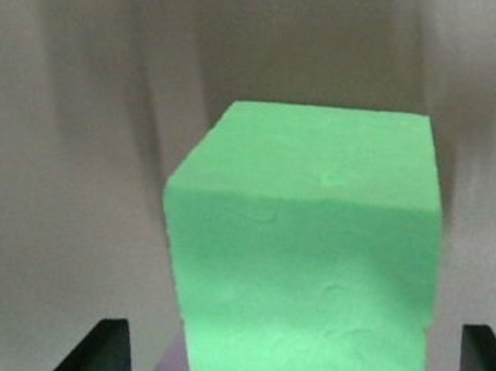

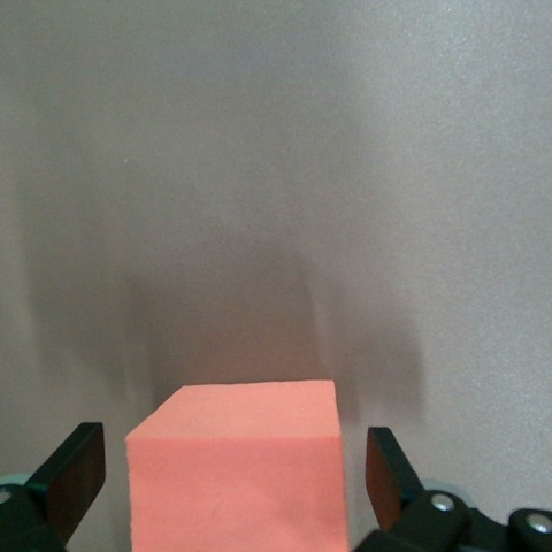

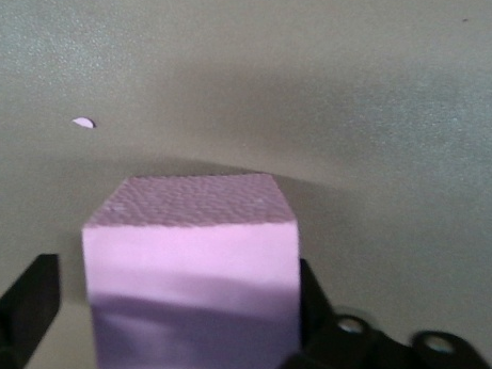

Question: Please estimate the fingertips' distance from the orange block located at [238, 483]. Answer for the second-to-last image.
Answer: roughly 5 cm

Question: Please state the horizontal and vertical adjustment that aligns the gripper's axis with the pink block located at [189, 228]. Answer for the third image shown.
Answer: right: 1 cm and up: 4 cm

